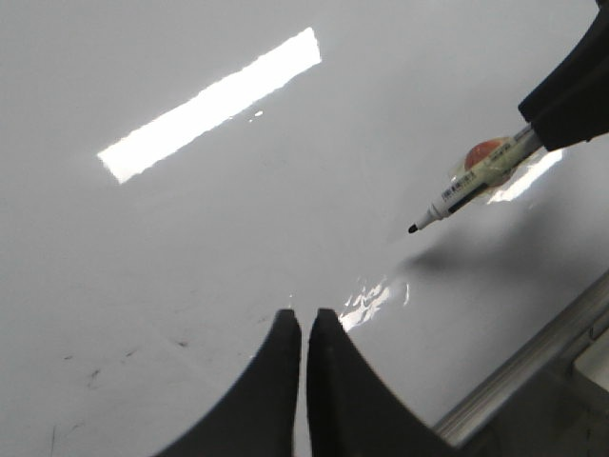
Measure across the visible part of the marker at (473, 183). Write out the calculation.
Real size ≈ 1.4 cm
Opposite edges: (465, 172), (480, 193)
Size in the image = √((480 − 465)² + (193 − 172)²) = 26 px
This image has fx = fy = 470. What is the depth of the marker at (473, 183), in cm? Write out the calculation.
Distance from the camera = focal length × real size ÷ size in the image = 470 × 1.4 ÷ 26 = 25.3 cm
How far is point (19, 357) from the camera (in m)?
0.27
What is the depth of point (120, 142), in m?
0.32
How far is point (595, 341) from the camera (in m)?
0.47
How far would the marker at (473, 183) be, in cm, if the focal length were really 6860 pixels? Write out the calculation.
Distance from the camera = focal length × real size ÷ size in the image = 6860 × 1.4 ÷ 26 = 369.4 cm
